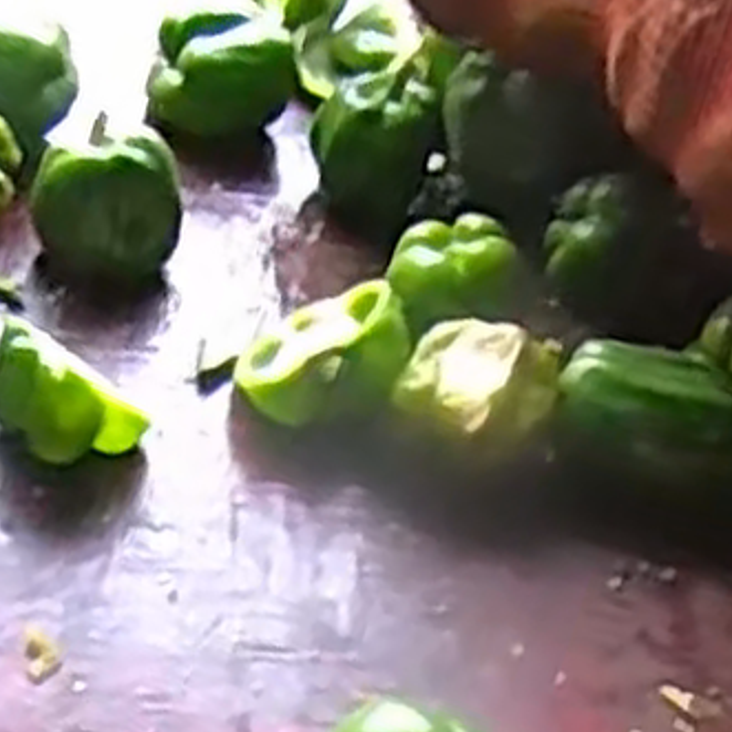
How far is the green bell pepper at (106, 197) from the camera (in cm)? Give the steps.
Endpoints: (103, 111), (104, 279)
Real span ≈ 8.5 cm
Apparent span = √((104 - 103)² + (279 - 111)²) = 168 px
Focal length ≈ 1510 px
Depth = focal length · real span / apparent span = 1510 · 8.5 / 168 = 76.4 cm
